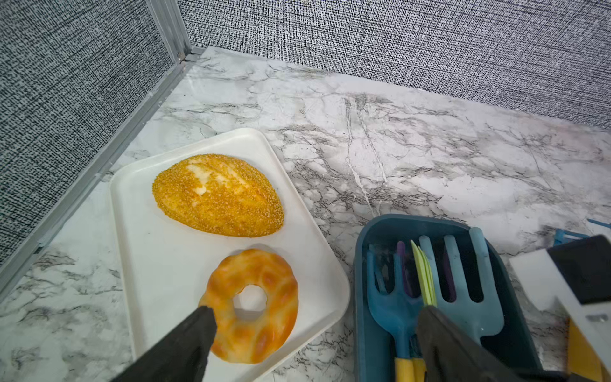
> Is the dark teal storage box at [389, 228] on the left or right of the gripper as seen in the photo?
Horizontally, the dark teal storage box at [389, 228] is offset from the gripper to the right.
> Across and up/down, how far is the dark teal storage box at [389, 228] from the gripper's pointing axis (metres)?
The in-plane displacement from the gripper axis to the dark teal storage box at [389, 228] amounts to 0.091 metres right and 0.060 metres down.
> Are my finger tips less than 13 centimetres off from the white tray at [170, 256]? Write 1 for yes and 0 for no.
0
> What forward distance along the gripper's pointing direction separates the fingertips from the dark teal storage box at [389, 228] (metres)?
Measured along the approach axis, the fingertips are short of the dark teal storage box at [389, 228] by 0.147 metres.
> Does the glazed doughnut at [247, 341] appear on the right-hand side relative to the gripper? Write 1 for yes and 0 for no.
0
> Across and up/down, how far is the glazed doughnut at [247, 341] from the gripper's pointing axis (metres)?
To line the gripper up with the glazed doughnut at [247, 341] in its own frame, it should move 0.062 metres left and 0.120 metres down.
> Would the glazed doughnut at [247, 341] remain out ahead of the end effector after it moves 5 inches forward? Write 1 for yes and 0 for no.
0
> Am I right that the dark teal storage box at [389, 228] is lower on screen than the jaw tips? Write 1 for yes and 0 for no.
0.
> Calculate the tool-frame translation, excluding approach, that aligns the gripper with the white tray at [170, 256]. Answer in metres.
The alignment correction needed for the white tray at [170, 256] in the gripper's own frame is 0.171 metres left and 0.091 metres down.
